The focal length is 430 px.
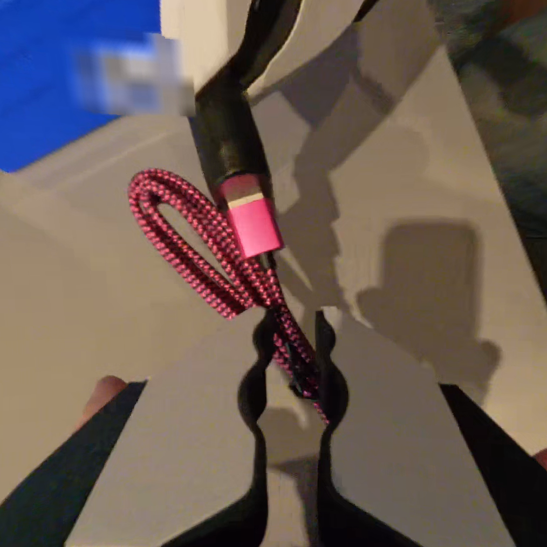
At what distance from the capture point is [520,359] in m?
0.21

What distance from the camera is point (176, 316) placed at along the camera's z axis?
0.29 metres

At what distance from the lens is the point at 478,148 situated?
24.3 centimetres

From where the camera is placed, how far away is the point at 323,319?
118 mm

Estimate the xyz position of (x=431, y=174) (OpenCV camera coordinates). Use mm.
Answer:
(89, -51, 249)

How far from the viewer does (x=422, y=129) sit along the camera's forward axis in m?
0.26

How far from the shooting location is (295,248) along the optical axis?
268 mm

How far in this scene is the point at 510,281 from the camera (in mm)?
218

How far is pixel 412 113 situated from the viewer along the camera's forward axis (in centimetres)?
26.3

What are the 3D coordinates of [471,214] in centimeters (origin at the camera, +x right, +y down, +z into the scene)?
(10.7, -2.9, 23.5)

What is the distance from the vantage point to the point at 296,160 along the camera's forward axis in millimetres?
283
